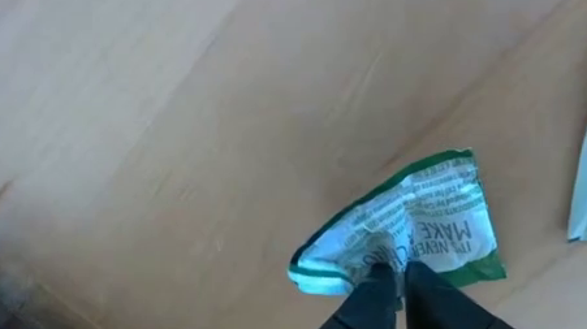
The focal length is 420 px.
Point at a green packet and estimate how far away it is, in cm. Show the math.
Position in the image: (418, 221)
Opposite edges: (290, 264), (487, 211)
Span in pixels = √((487 - 290)² + (264 - 211)²) = 204 px
Actual span ≈ 5.1 cm
Distance from the camera = focal length · actual span / span in pixels = 420 · 5.1 / 204 = 10.5 cm
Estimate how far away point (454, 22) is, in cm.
8.6
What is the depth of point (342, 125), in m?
0.098
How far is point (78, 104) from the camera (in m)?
0.103
